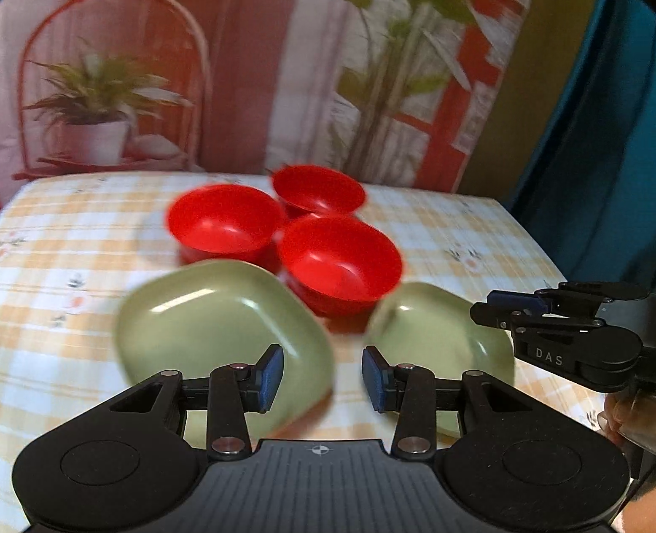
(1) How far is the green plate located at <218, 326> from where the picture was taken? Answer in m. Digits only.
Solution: 0.245
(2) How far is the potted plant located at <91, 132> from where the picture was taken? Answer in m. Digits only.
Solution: 0.417
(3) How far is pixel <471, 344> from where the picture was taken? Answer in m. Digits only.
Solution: 0.296
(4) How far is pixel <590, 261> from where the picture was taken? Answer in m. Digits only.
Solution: 0.423
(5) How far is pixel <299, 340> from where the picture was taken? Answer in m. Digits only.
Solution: 0.250
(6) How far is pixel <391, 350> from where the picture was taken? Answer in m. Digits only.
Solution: 0.272
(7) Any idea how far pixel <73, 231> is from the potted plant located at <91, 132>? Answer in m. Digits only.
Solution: 0.267
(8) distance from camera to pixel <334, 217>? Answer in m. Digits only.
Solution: 0.328
